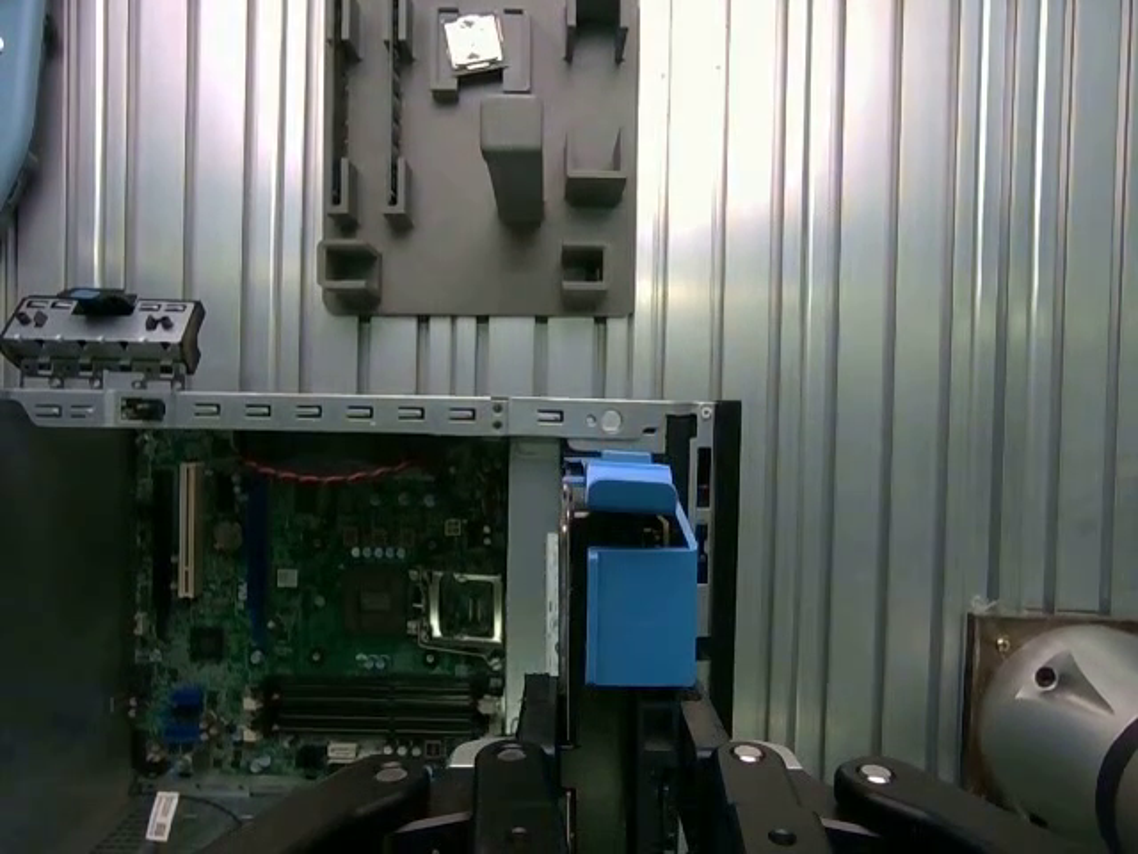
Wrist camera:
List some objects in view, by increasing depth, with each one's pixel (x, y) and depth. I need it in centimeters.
blue plastic object: [641, 602], 12.5 cm
blue plastic latch: [614, 481], 12.7 cm
metal bracket: [45, 404], 29.9 cm
silver cylindrical device: [1058, 719], 42.8 cm
blue plastic object: [185, 696], 44.9 cm
blue plastic object: [173, 733], 45.2 cm
blue plastic object: [256, 538], 45.2 cm
silver CPU chip: [473, 41], 45.3 cm
green motherboard: [306, 605], 45.5 cm

